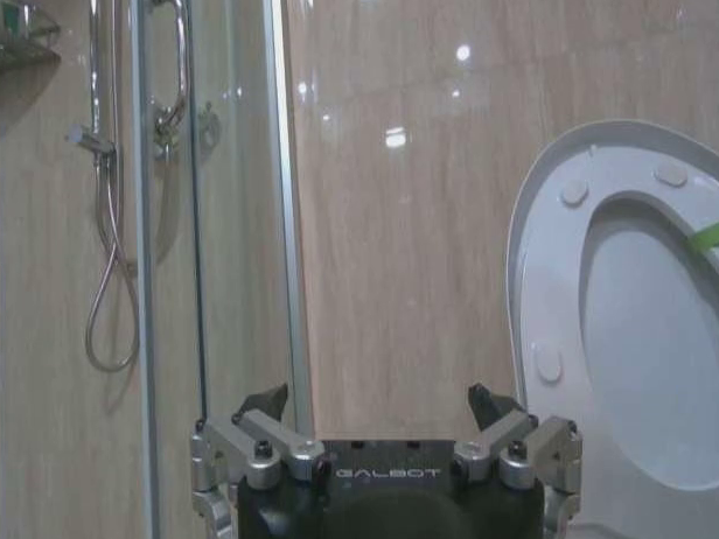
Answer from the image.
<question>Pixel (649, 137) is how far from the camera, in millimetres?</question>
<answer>About 570 mm from the camera.</answer>
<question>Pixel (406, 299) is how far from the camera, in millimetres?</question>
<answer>About 863 mm from the camera.</answer>
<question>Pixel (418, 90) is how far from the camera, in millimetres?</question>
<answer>About 889 mm from the camera.</answer>
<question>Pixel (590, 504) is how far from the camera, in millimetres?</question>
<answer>About 464 mm from the camera.</answer>
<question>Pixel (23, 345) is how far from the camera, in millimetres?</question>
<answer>About 989 mm from the camera.</answer>
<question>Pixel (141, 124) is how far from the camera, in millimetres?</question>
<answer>About 488 mm from the camera.</answer>
